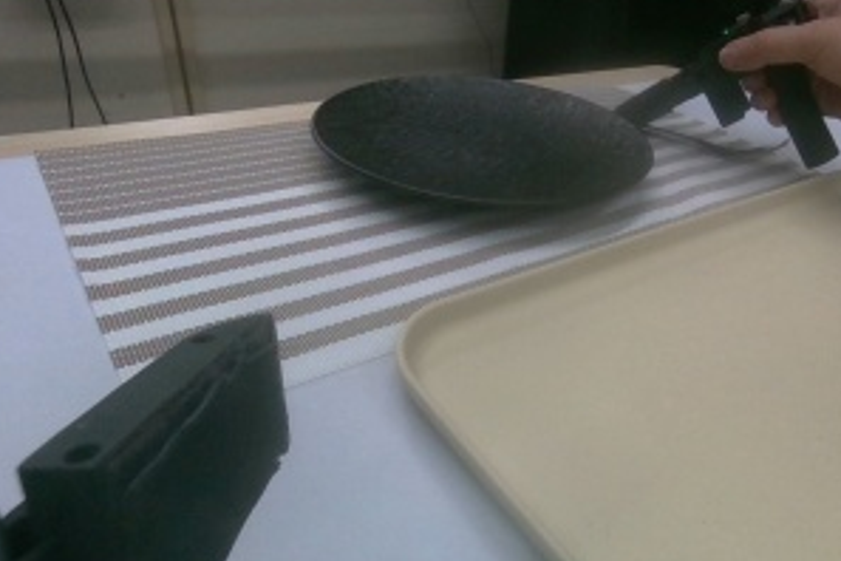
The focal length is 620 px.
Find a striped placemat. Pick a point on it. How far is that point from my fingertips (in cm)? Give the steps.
Where the fingertips would meet: at (562, 338), depth: about 11.4 cm
Striped placemat: at (225, 228), depth: about 29.8 cm
Forward = object depth - fingertip depth = 29.8 - 11.4 = 18.4 cm
Right of the fingertips: about -14.8 cm
Down from the fingertips: about -4.1 cm
Distance = sqrt(forward^2 + right^2 + down^2) = sqrt(18.4^2 + (-14.8)^2 + (-4.1)^2) = 24.0 cm
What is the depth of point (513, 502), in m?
0.17
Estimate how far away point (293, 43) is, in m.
1.47
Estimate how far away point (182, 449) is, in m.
0.06
